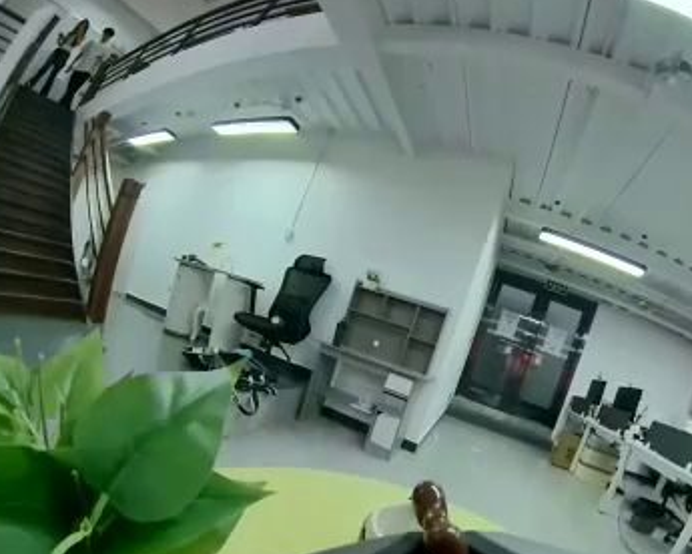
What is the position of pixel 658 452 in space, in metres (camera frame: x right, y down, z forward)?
(2.206, 1.105, 1.155)

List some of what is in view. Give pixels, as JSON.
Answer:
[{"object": "spoon", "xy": [434, 526]}]

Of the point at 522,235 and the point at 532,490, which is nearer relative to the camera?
the point at 532,490

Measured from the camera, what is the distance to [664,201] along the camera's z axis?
1716mm

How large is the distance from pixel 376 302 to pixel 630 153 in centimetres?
233.0

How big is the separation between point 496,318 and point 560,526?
3030mm

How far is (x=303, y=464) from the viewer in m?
1.628

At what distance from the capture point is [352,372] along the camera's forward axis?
255.9cm

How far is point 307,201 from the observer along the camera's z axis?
10.852 feet

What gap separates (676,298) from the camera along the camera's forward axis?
2437 millimetres

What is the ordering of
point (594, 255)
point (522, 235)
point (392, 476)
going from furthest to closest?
point (522, 235)
point (594, 255)
point (392, 476)

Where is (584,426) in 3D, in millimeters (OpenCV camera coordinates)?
(3099, 1810, 2803)

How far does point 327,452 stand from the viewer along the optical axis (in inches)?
73.10

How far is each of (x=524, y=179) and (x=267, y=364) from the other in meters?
2.870

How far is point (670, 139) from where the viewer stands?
1303 mm

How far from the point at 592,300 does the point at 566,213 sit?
167.0 cm

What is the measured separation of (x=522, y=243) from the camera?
11.615 feet

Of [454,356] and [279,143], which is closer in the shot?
[454,356]
